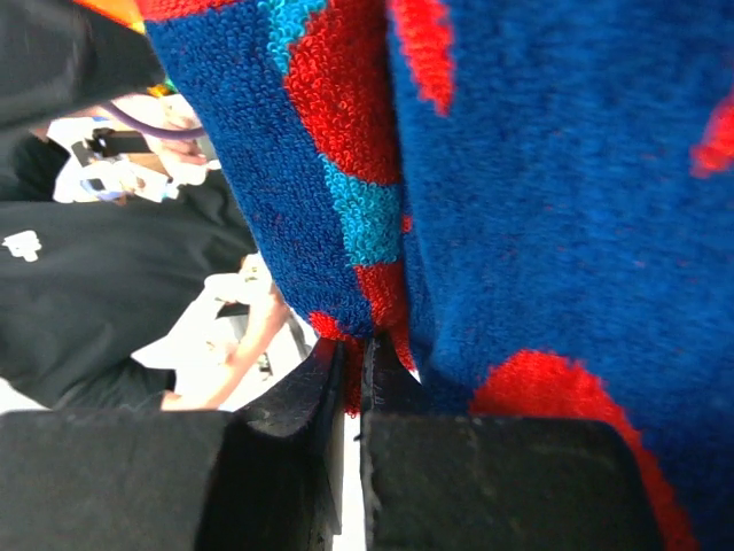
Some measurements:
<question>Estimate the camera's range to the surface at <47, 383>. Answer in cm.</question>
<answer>Around 80.7 centimetres</answer>
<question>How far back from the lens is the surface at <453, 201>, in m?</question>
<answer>Around 0.083 metres</answer>
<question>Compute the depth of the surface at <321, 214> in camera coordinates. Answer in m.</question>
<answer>Around 0.104 metres</answer>
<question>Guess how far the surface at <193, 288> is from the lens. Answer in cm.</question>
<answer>Around 99.8 centimetres</answer>
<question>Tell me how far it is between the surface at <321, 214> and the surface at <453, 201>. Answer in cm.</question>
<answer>Around 3.4 centimetres</answer>
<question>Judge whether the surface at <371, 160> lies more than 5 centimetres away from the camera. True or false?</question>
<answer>True</answer>
